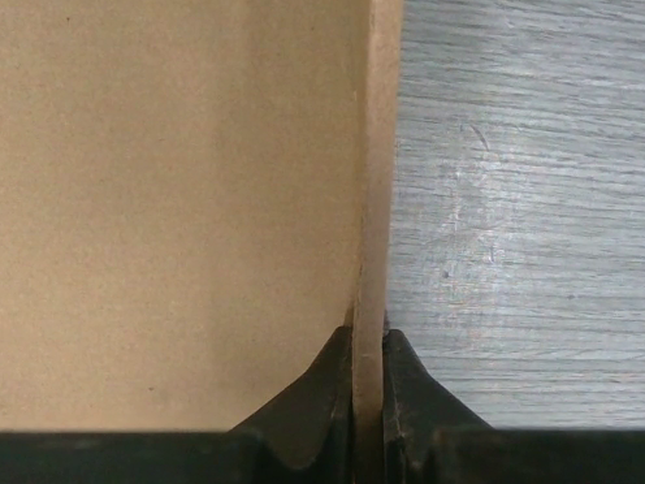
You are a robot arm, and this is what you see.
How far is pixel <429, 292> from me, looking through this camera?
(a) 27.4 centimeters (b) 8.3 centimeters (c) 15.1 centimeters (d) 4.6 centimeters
(c) 15.1 centimeters
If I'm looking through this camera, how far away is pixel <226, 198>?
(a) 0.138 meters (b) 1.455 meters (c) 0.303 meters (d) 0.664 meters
(a) 0.138 meters
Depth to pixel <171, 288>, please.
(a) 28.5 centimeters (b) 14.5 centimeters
(b) 14.5 centimeters
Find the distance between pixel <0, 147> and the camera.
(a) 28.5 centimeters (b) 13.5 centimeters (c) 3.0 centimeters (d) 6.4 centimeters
(b) 13.5 centimeters
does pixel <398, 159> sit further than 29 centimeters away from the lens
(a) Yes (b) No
(b) No
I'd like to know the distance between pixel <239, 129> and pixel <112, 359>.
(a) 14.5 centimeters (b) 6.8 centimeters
(b) 6.8 centimeters
